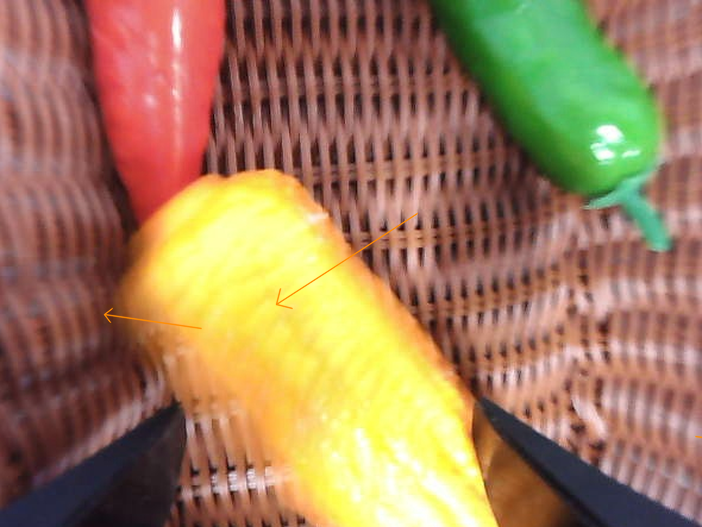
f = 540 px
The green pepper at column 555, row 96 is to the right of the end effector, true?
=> Yes.
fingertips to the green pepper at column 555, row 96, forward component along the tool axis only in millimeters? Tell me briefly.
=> Close to 46 mm.
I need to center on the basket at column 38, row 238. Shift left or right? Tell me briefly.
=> Left, judging by the image.
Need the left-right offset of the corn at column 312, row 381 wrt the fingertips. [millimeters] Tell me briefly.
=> Something like 5 mm to the left.
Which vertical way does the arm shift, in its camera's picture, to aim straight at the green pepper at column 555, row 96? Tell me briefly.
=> Up, as the camera sees it.
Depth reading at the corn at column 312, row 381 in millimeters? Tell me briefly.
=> Roughly 121 mm from the viewpoint.
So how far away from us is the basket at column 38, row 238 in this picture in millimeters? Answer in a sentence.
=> I'd estimate 111 mm.
